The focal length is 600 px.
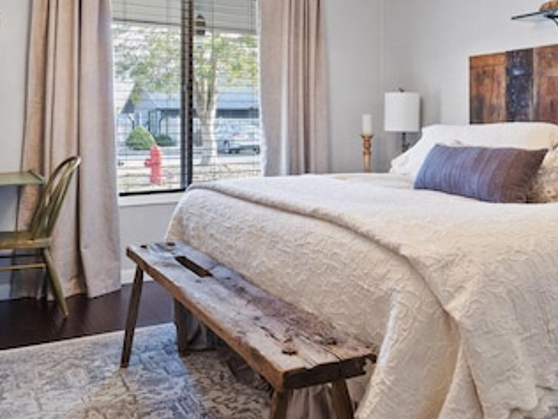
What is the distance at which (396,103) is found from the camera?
4.32 metres

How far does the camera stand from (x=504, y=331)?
4.52 feet

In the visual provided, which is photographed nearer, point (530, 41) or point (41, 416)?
point (41, 416)

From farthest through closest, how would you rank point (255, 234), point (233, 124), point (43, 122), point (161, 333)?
1. point (233, 124)
2. point (43, 122)
3. point (161, 333)
4. point (255, 234)

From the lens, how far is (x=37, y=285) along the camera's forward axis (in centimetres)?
389

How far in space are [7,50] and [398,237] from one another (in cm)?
311

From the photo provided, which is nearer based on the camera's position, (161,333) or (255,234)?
(255,234)

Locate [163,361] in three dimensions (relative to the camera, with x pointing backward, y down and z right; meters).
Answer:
(-2.79, 0.68, -0.52)

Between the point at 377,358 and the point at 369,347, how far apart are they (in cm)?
6

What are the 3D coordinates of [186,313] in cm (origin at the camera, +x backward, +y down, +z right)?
(-284, 48, -43)

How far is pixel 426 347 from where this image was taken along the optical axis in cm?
141

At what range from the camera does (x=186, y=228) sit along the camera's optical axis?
2915mm

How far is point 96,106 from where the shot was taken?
3852 millimetres

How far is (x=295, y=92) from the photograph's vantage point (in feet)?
14.7

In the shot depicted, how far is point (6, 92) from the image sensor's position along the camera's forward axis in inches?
147

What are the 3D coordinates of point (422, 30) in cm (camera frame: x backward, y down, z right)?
(-445, -137, 110)

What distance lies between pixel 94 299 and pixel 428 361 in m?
2.86

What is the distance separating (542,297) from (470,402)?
0.32 meters

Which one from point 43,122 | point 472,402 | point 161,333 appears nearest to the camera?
point 472,402

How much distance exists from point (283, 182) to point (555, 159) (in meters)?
1.18

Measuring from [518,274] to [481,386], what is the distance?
0.28 m

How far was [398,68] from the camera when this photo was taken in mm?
4733

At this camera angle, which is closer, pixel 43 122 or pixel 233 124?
pixel 43 122
